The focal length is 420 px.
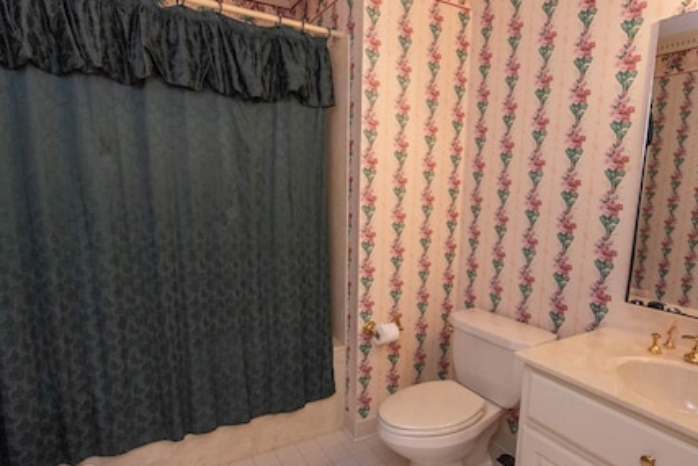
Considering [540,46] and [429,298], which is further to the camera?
[429,298]

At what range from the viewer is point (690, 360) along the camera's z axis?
121 centimetres

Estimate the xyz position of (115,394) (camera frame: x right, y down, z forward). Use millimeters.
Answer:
(-937, 656, 1678)

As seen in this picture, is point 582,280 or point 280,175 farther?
point 280,175

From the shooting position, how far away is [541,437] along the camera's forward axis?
3.99ft

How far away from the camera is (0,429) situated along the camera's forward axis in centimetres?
155

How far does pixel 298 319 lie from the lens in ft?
6.67

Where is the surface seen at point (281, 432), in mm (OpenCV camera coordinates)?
(-335, 1013, 2066)

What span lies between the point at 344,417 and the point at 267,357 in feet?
1.90

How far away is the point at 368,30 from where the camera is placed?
1878mm

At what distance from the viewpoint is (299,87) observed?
1.93 metres

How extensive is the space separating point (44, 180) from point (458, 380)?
6.15 ft

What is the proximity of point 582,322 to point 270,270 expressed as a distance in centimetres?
136

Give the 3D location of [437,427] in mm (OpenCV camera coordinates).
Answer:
(342, 752, 1554)

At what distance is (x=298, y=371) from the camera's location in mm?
2047

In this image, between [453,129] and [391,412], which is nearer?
[391,412]

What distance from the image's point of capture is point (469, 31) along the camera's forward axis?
212cm

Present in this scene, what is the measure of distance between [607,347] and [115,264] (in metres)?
1.82

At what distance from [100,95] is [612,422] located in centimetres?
198

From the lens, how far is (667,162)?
1.39m

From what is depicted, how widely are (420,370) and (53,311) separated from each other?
1.69 metres
